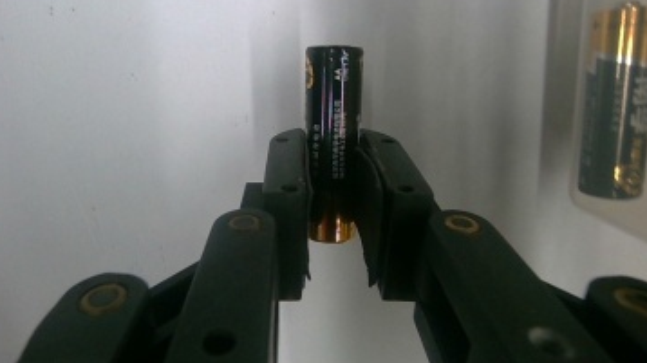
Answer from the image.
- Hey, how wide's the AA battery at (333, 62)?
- approx. 0.4 in
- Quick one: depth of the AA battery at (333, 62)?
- approx. 3.2 in
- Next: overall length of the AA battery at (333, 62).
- approx. 1.8 in
